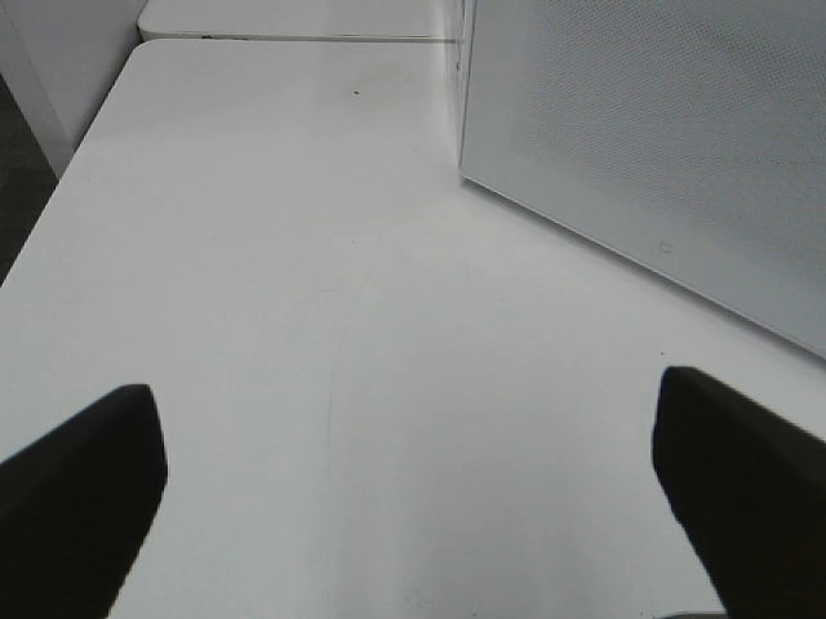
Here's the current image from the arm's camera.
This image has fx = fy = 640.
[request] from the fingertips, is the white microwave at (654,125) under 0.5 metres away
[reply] yes
